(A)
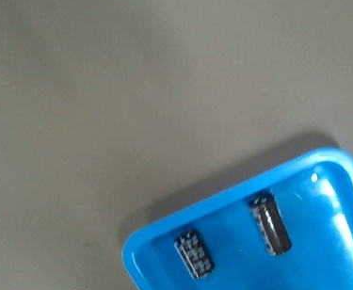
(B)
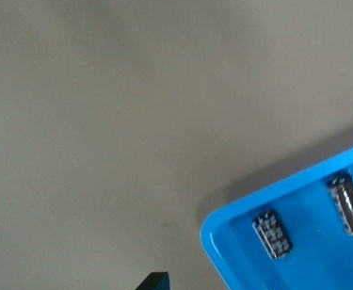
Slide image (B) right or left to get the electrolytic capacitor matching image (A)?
left
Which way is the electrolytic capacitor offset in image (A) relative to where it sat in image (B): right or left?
left
